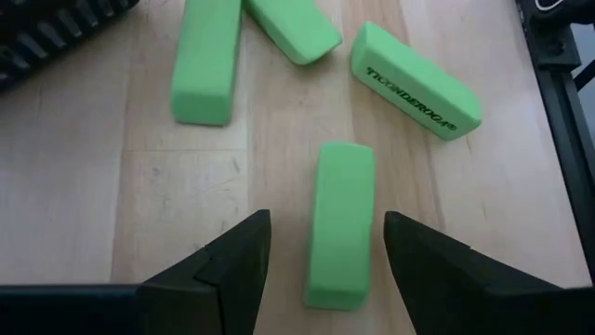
In a selfie-style mirrored version of this photo, is the green Ticonderoga eraser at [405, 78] on the left side?
yes
If the black slotted basket at [46, 26] slid sideways at a constant speed, which way, left or right, would get it out of the photo later?
right
